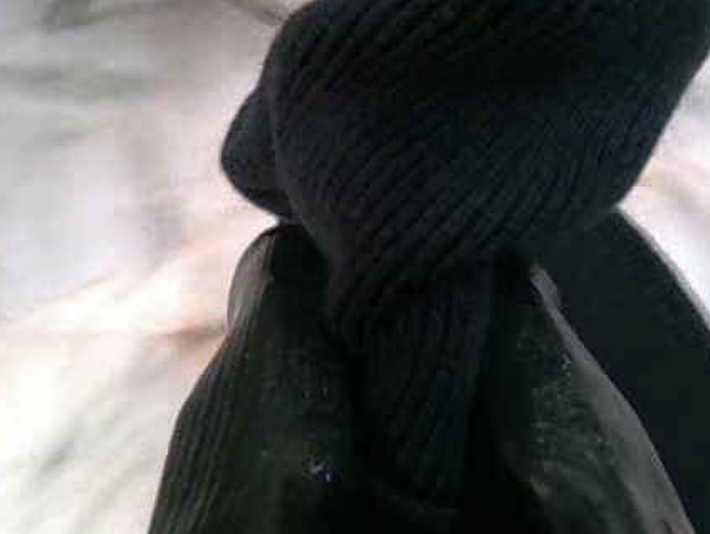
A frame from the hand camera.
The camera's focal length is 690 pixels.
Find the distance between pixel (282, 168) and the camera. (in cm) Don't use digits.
Seven centimetres
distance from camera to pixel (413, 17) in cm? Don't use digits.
Six centimetres
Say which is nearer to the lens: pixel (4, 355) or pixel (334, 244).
Pixel (334, 244)
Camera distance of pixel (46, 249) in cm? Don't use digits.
Ninety-three centimetres
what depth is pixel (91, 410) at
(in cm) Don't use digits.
Eighty-three centimetres
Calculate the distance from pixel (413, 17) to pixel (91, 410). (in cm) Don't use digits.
Eighty-seven centimetres
